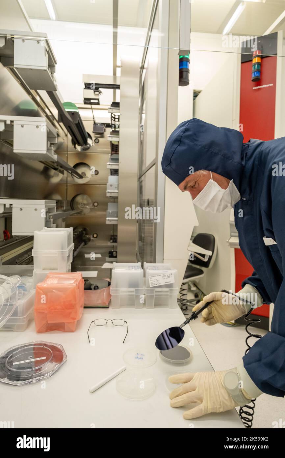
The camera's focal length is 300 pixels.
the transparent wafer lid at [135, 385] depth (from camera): 30.8 inches
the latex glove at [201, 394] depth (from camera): 28.6 inches
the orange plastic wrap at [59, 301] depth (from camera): 40.2 inches
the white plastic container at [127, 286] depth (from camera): 49.2 inches
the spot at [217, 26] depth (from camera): 50.0 inches
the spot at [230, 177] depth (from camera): 36.9 inches
